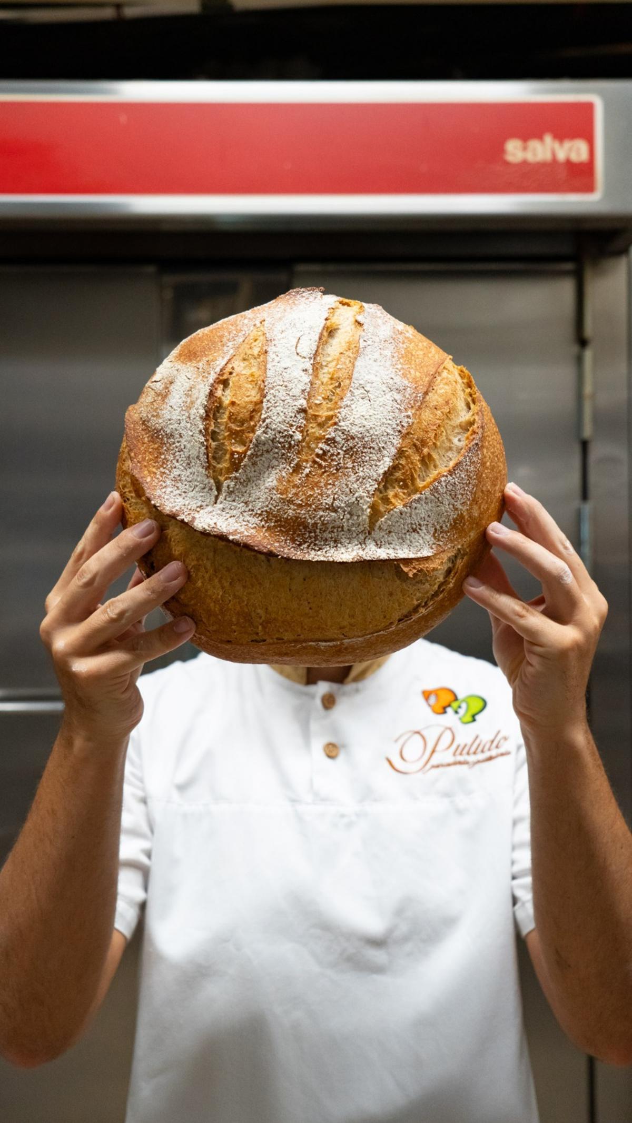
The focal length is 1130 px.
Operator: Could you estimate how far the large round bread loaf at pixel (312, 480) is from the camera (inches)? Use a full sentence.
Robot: The distance from the camera to the large round bread loaf at pixel (312, 480) is 30.8 in.
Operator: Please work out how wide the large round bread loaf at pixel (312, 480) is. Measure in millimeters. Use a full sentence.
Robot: The width of the large round bread loaf at pixel (312, 480) is 272 mm.
